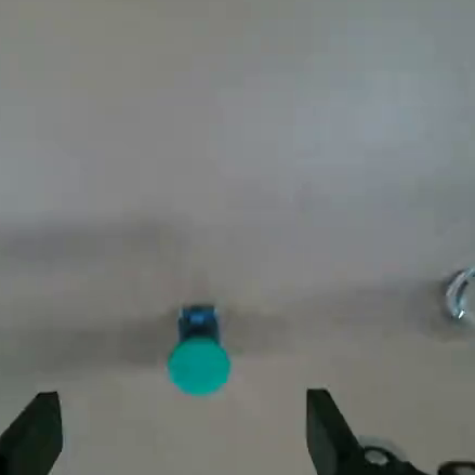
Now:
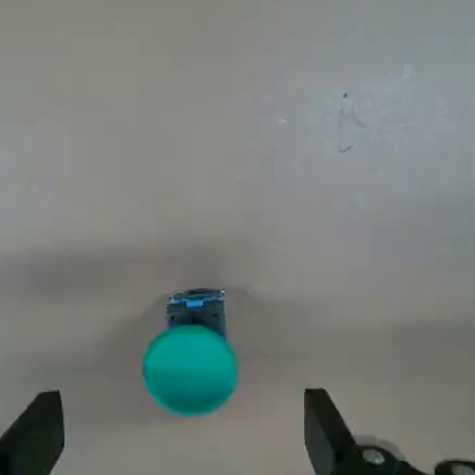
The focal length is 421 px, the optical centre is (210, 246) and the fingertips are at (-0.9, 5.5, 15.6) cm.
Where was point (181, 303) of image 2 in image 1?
[187, 317]
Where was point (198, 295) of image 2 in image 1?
[200, 312]
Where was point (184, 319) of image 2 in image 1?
[191, 330]
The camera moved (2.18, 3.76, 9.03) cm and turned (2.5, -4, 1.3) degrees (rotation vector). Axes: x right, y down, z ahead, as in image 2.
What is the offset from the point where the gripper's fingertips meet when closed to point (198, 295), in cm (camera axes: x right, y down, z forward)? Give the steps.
Match in image 1: (200, 312)
Lens distortion: small
Without the rotation = (200, 312) rotated by (-2.5, 4, -1.3) degrees = (231, 331)
Disparity in y = 331 - 295 = 36 px
Pixels from centre = 331 - 246 = 85 px
Depth = (focal length * move down - pixels from centre * move ahead) / disparity = (421 * 3.76 - 85 * 9.03) / 36 = (1582.96 - 767.55) / 36 = 815.41 / 36 = 22.7 cm
Right of the camera = (x - centre x) * depth / focal length = (198 - 210) * 22.7 / 421 = -0.6 cm
Down from the camera = (y - centre y) * depth / focal length = (295 - 246) * 22.7 / 421 = 2.6 cm
Offset = (right, down, depth) - fingertips = (-0.6, 2.6, 22.7) - (-0.9, 5.5, 15.6) = (0.3, -2.9, 7.1) cm
Is that point where the fingertips would close? no
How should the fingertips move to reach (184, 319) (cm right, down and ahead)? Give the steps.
Match in image 1: (191, 330)
Lens distortion: small
Without the rotation = (191, 330) rotated by (-2.5, 4, -1.3) degrees = (223, 349)
Disparity in x = 223 - 184 = 39 px
Pixels from centre = 223 - 210 = 13 px
Depth = (focal length * move right - pixels from centre * move ahead) / disparity = (421 * 2.18 - 13 * 9.03) / 39 = (917.78 - 117.39) / 39 = 800.39 / 39 = 20.5 cm
Right of the camera = (x - centre x) * depth / focal length = (184 - 210) * 20.5 / 421 = -1.3 cm
Down from the camera = (y - centre y) * depth / focal length = (319 - 246) * 20.5 / 421 = 3.6 cm
Offset = (right, down, depth) - fingertips = (-1.3, 3.6, 20.5) - (-0.9, 5.5, 15.6) = (-0.4, -1.9, 4.9) cm
Is that point where the fingertips would close? no
